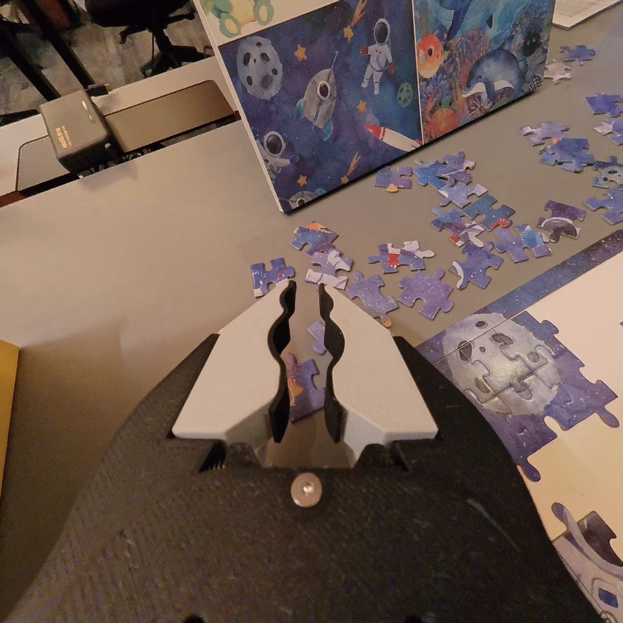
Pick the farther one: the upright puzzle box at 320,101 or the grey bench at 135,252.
the grey bench

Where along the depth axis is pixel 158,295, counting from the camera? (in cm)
20.9cm

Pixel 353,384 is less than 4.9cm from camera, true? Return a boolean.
false

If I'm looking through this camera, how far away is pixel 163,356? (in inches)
7.3in

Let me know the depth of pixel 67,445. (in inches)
6.5in

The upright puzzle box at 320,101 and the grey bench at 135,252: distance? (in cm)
19.8cm

